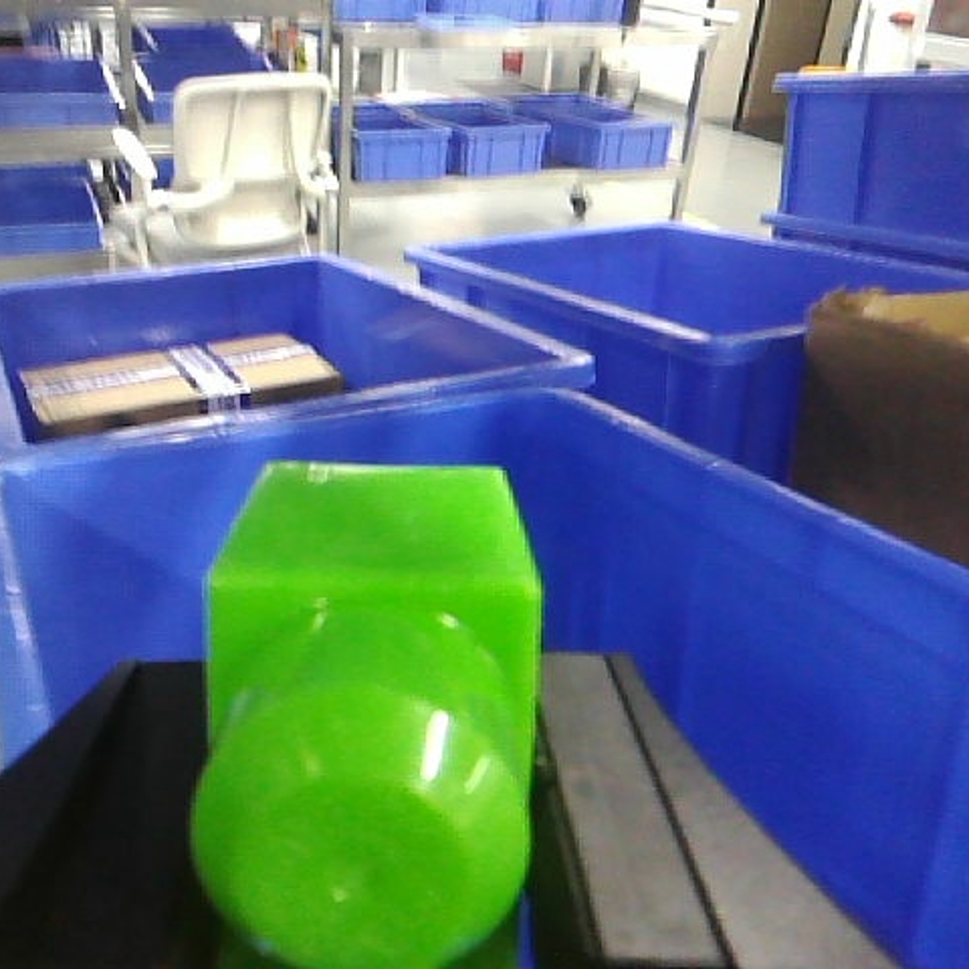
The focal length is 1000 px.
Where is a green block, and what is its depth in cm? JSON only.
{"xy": [374, 669], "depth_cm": 8.2}
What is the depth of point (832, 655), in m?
0.406
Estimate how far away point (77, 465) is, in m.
0.484
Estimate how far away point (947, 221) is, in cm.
103.1
